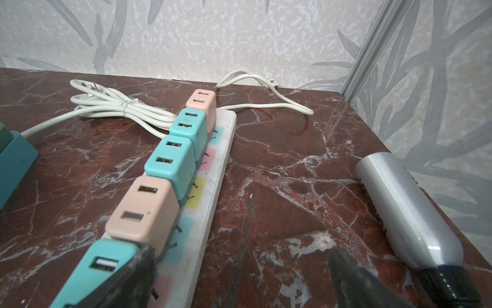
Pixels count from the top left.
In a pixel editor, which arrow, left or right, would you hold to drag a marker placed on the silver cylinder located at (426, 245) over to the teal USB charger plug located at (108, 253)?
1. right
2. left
2
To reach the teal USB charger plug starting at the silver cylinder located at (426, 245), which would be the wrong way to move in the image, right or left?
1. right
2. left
1
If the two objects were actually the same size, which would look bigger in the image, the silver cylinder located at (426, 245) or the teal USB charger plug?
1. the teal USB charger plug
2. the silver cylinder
1
